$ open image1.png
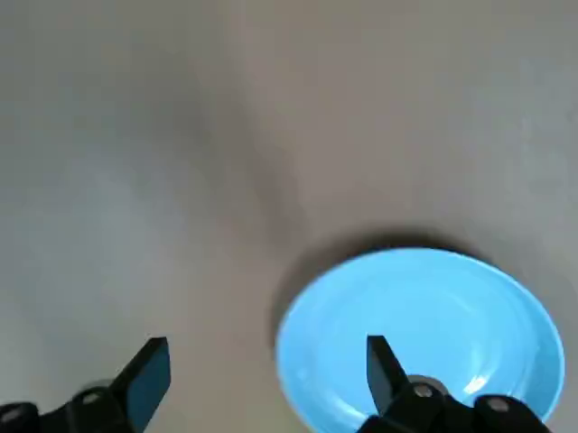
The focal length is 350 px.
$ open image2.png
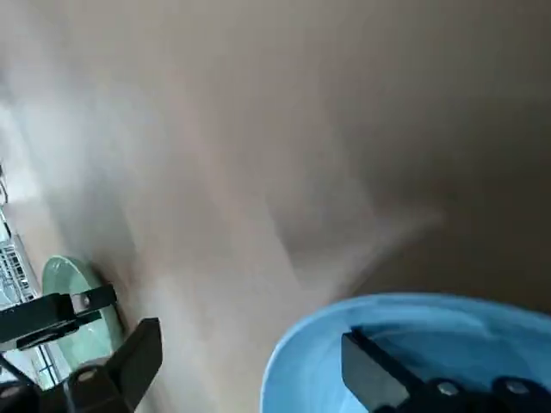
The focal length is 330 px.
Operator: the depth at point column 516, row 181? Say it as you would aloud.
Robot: Eight centimetres.
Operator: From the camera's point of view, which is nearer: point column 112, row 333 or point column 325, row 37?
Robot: Point column 325, row 37.
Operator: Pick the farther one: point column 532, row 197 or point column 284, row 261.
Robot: Point column 284, row 261.
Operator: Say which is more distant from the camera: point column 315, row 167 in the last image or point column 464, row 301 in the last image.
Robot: Point column 315, row 167 in the last image.
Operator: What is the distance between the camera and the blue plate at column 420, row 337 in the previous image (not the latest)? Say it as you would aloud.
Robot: Twenty-seven centimetres.
